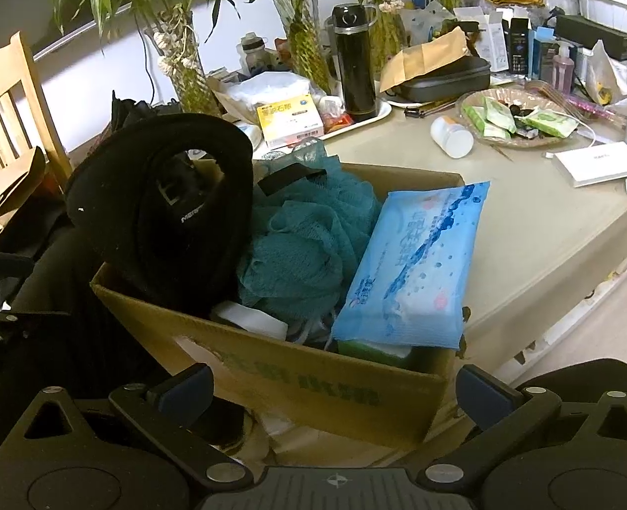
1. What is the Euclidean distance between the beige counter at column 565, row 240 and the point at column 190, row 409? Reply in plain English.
The distance of the beige counter at column 565, row 240 from the point at column 190, row 409 is about 49.1 centimetres.
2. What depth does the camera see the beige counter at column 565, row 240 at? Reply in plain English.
Seen from the camera, the beige counter at column 565, row 240 lies at a depth of 41.4 centimetres.
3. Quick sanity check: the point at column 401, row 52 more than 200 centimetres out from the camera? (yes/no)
no
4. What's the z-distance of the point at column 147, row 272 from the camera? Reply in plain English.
The point at column 147, row 272 lies at roughly 21.4 centimetres from the camera.
